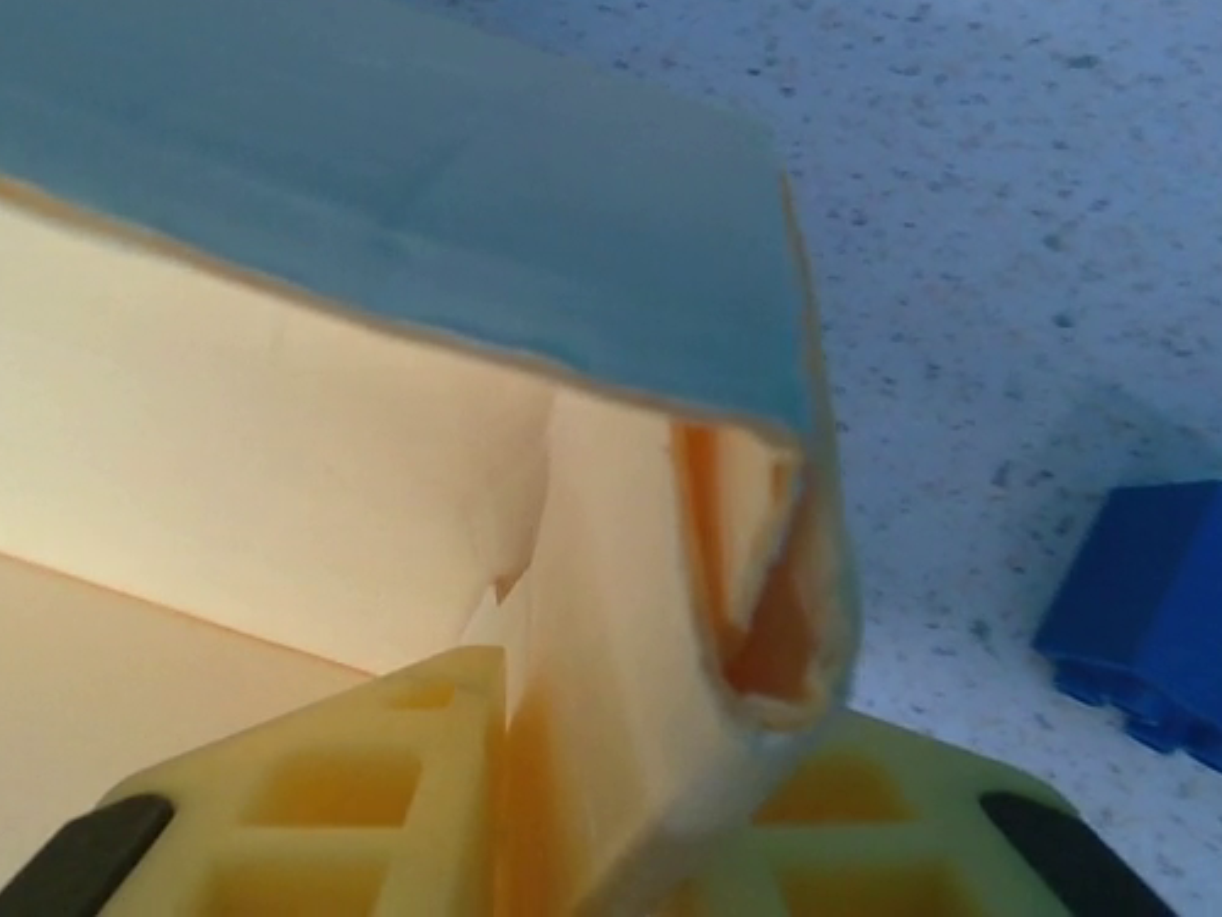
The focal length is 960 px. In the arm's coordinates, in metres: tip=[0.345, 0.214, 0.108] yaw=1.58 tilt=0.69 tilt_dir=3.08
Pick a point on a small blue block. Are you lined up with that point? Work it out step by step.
Small blue block: at (1191, 617)
Spot straight below the gripper: (543, 629)
Offset right in the image ≈ 0.110 m
Offset up in the image ≈ 0.002 m
Image right, in the arm's axes = (cos(yaw), sin(yaw)) = (cos(1.58), sin(1.58)) = (-0.009, 1.000)
Image up, in the arm's axes = (-sin(yaw), cos(yaw)) = (-1.000, -0.009)
Move = offset right * image right + offset up * image up = 0.110 * (-0.009, 1.000) + 0.002 * (-1.000, -0.009) = (-0.003, 0.110) m
Target = tip + move = (0.345, 0.214) + (-0.003, 0.110) = (0.342, 0.324) m
Length of the move = sqrt((-0.003)^2 + 0.110^2) = 0.110 m
Lined up (within 0.02 m)? 0.110 >= 0.02, so no
